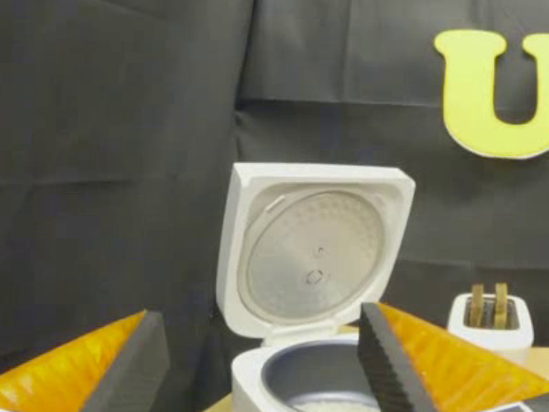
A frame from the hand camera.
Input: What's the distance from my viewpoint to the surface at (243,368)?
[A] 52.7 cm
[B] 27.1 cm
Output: [A] 52.7 cm
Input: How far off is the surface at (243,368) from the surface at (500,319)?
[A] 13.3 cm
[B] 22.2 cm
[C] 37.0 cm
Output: [C] 37.0 cm
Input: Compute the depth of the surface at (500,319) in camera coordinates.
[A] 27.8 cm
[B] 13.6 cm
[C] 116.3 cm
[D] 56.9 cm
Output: [D] 56.9 cm
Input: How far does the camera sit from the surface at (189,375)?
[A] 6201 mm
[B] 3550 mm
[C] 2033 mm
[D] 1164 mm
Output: [D] 1164 mm
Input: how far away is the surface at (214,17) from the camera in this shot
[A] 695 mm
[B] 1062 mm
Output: [B] 1062 mm
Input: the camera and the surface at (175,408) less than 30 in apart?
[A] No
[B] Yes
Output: [A] No
